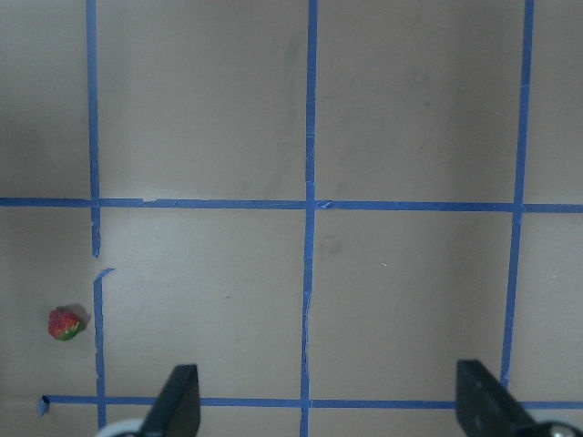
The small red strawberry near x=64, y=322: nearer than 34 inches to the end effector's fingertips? Yes
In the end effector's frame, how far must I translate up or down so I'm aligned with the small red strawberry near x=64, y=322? Down 3.5 inches
